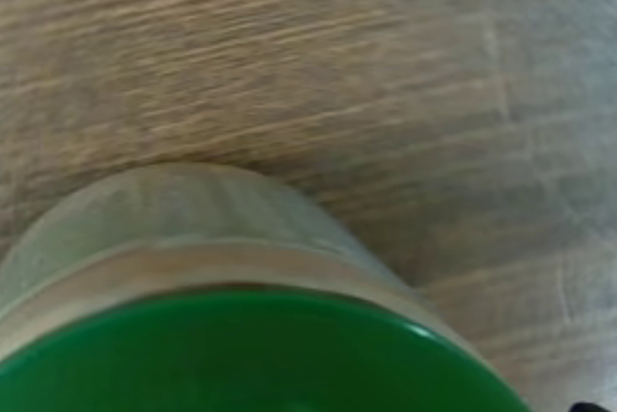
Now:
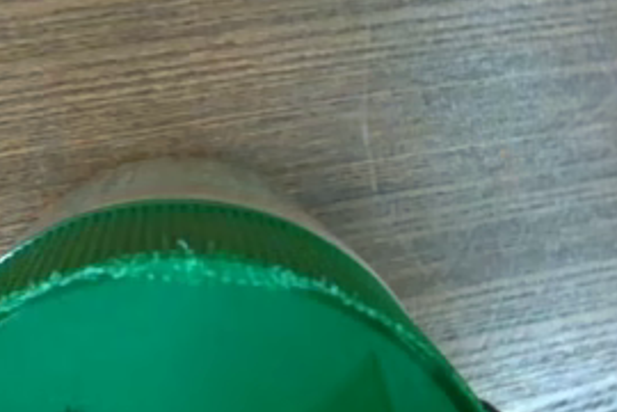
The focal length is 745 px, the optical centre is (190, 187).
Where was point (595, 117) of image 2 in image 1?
out of view
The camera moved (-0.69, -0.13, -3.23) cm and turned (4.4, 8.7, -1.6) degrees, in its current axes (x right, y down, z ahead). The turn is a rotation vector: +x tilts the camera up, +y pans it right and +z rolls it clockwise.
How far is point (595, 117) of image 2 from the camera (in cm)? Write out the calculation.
Same point in image 1: out of view, so can't triangulate
Depth by eye: about 17.3 cm
